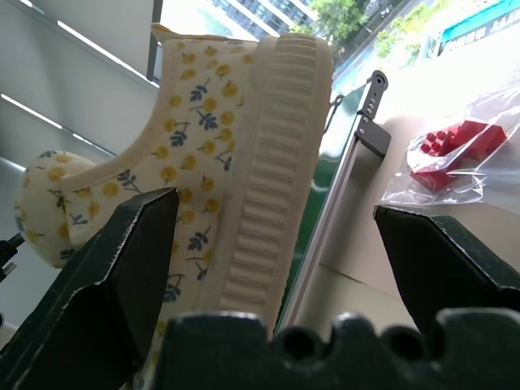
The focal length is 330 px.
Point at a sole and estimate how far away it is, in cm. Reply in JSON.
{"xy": [286, 107], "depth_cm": 10.4}
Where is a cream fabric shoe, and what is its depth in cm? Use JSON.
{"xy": [230, 137], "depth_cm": 11.4}
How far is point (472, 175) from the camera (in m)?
0.320
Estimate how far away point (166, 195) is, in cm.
9.9
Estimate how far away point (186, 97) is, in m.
0.121
